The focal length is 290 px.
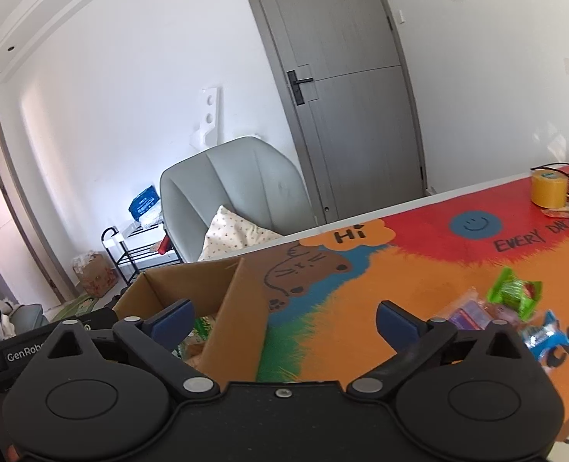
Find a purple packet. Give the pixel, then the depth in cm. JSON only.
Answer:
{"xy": [468, 314], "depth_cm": 22.7}

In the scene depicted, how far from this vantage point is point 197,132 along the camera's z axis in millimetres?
1704

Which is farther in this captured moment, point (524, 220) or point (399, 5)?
point (399, 5)

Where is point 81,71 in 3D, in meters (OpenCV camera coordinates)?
(-1.529, -1.205, 1.517)

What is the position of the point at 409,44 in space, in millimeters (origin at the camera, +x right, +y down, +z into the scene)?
(758, -1134, 1364)

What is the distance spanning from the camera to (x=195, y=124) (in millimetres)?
1750

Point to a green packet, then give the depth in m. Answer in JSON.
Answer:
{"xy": [512, 291], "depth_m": 0.205}

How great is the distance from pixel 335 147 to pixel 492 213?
1.51 metres

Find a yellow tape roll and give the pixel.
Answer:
(549, 188)

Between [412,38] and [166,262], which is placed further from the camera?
[166,262]

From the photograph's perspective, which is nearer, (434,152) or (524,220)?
(524,220)

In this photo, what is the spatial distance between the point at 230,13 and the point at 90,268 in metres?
2.23

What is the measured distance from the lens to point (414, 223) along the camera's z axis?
0.45m

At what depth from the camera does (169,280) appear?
13.49 inches

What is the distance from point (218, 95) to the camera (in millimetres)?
1637

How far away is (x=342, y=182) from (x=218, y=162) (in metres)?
1.18

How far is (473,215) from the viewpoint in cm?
41.2

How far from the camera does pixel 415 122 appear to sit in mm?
1710

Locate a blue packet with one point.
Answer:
(546, 334)

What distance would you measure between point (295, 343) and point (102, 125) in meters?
2.17

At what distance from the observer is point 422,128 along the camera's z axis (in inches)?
66.25
